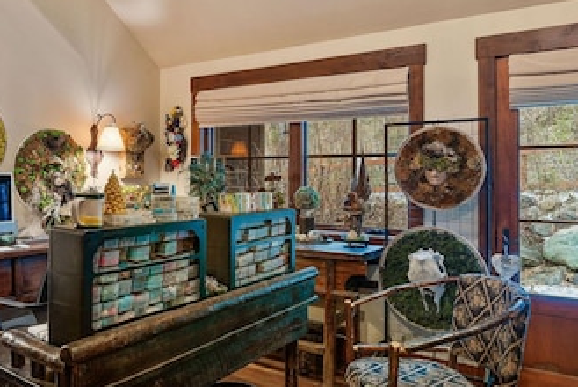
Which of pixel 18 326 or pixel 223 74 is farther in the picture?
pixel 223 74

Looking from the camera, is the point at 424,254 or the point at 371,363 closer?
the point at 371,363

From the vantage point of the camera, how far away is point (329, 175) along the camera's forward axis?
13.2 ft

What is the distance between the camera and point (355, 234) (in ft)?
11.8

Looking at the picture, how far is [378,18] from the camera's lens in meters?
3.56

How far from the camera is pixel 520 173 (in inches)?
130

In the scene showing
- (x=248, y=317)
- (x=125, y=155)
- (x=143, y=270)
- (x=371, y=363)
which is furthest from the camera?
(x=125, y=155)

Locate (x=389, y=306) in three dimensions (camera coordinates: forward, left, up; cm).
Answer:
(327, -59, -69)

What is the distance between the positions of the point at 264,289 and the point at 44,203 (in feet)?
7.44

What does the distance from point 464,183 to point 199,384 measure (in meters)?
2.08

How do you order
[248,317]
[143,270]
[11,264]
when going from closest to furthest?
1. [143,270]
2. [248,317]
3. [11,264]

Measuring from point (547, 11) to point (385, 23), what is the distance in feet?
3.08

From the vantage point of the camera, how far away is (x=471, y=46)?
336 centimetres

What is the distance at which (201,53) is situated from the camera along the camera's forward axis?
4.37m

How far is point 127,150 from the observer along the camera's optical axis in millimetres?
4195

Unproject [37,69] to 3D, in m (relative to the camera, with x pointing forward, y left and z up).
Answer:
(3.49, 1.87, 0.92)

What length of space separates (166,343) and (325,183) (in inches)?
104

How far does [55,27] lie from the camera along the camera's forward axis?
3602 millimetres

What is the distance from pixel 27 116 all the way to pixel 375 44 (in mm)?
2561

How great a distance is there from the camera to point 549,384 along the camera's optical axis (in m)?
3.20

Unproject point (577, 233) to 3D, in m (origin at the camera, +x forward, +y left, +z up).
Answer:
(3.21, -1.62, -0.22)

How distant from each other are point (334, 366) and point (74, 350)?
242 cm
